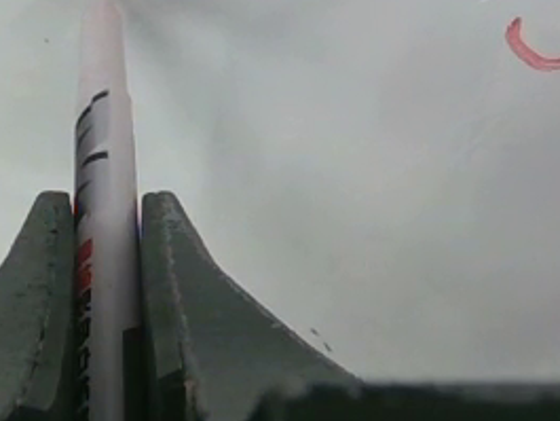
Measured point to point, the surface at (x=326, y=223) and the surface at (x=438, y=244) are 1.0 in apart.
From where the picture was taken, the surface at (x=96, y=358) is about 4.2 in away.
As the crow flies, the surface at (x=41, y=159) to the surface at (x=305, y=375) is 6.2 in.
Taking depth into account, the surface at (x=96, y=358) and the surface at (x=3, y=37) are 4.5 in apart.
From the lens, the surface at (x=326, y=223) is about 8.8 in away.
